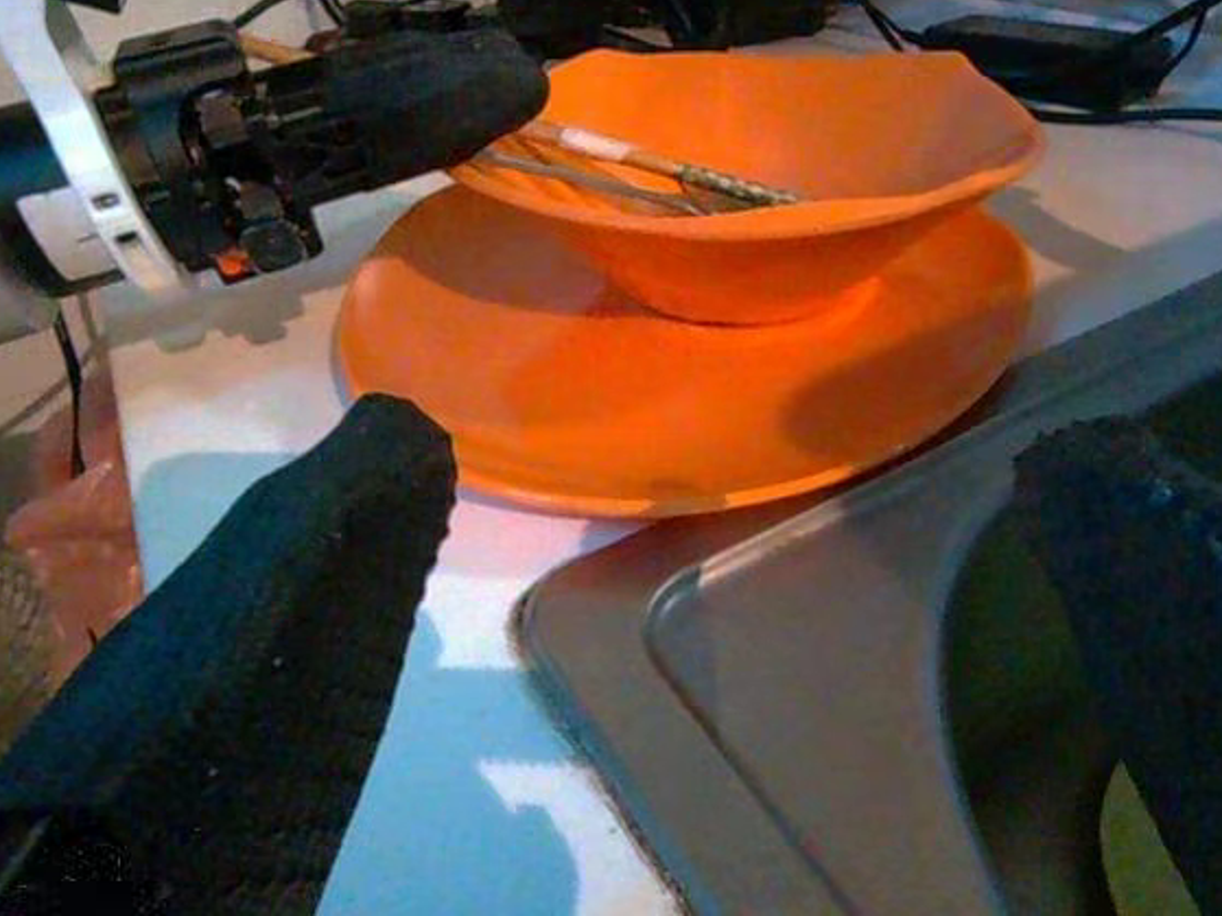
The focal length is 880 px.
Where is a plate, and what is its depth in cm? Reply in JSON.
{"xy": [586, 403], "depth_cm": 25.4}
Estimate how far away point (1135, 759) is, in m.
0.081
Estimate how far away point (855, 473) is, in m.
0.226
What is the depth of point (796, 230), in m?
0.218
